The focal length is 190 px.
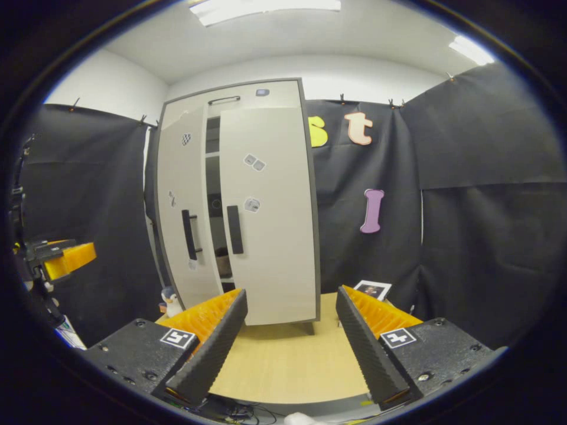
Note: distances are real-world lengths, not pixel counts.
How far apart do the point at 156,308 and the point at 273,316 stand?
99.3 centimetres

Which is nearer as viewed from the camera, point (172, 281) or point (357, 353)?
point (357, 353)

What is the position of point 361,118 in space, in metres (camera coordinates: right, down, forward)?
(0.518, -0.722, 1.057)

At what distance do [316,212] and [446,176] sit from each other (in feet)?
2.763

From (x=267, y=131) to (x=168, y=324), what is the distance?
0.541 meters

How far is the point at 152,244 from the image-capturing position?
1.041 m

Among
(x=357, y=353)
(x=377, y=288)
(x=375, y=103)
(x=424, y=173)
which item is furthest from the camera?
(x=375, y=103)

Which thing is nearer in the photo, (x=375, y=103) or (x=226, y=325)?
(x=226, y=325)

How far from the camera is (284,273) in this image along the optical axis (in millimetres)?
543

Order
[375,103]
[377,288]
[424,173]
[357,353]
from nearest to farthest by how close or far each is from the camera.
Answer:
1. [357,353]
2. [377,288]
3. [424,173]
4. [375,103]

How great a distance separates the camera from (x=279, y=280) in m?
0.542

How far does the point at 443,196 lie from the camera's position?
772 mm

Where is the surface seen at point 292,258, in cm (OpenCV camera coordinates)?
(2.7, 15.3, 54.2)

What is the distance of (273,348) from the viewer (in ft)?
1.743

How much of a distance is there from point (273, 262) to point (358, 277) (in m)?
0.809

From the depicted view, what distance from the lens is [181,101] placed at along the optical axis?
0.508 meters

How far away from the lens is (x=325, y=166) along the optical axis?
110.8cm

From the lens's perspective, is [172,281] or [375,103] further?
[375,103]

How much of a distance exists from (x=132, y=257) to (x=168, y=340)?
1.192 metres

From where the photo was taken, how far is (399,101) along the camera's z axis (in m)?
1.004

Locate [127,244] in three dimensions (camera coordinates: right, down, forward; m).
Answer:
(-0.928, 0.203, 0.817)

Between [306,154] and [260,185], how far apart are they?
0.554 ft

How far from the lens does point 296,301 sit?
56.1 centimetres
